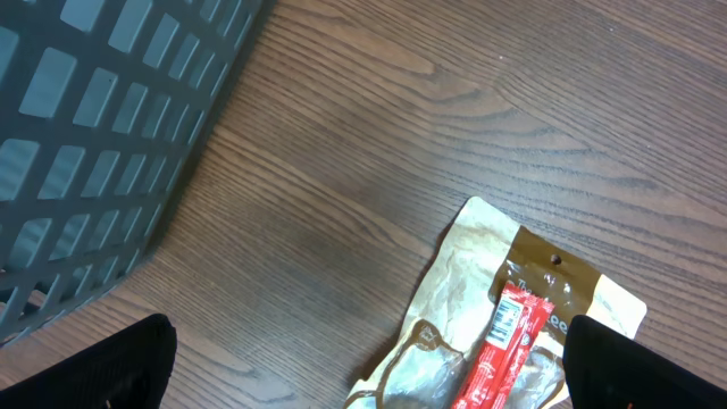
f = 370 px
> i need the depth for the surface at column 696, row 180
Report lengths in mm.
About 270 millimetres.
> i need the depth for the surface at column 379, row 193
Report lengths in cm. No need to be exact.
Estimated at 29 centimetres.
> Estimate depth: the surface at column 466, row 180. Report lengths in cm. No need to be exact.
28 centimetres.
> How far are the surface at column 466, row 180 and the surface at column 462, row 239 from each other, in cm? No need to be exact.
Straight line: 5 centimetres.
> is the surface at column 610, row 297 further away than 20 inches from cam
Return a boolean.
false
